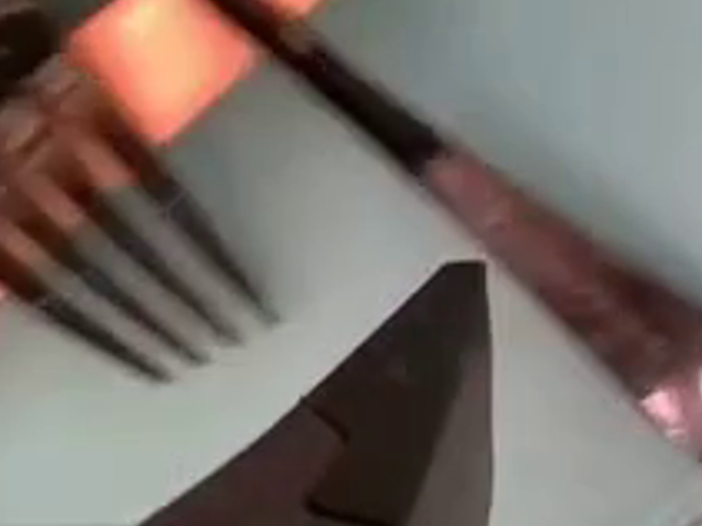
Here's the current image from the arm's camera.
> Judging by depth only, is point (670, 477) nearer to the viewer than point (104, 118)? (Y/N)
N.
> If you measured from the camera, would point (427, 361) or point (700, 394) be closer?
Point (427, 361).
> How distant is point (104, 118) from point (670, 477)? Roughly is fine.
It's about 4 inches.
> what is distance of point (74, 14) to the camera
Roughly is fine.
Approximately 5 inches.
